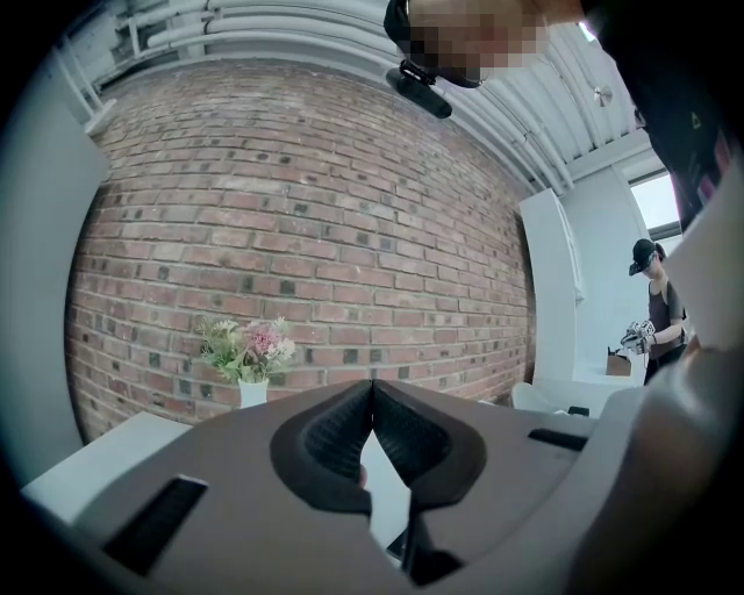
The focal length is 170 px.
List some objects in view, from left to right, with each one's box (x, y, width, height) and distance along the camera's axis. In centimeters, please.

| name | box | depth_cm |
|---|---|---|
| pink flower bouquet | [199, 318, 97, 65] | 27.7 |
| white vase | [238, 380, 31, 29] | 26.8 |

